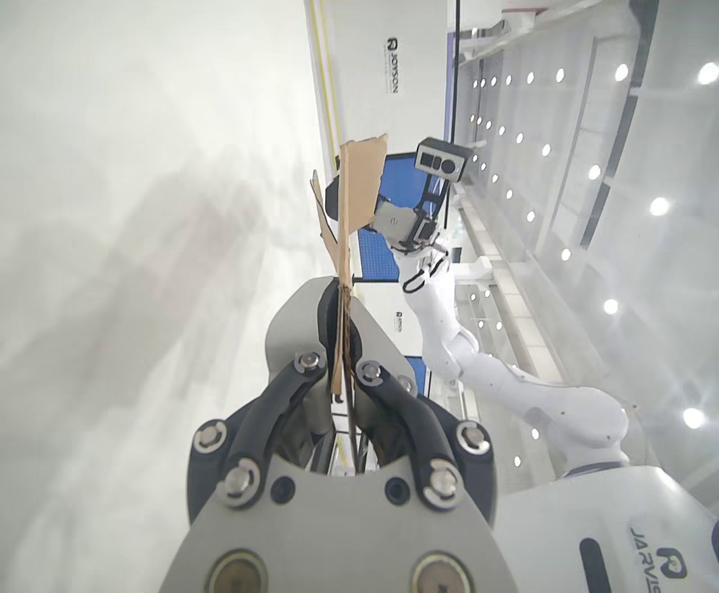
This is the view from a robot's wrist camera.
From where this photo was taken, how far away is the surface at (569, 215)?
The depth is 445.3 centimeters.
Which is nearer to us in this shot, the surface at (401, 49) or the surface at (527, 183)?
The surface at (401, 49) is closer.
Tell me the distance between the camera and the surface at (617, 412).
That's 42.8 centimeters.
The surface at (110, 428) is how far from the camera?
It's roughly 14.8 centimeters from the lens.
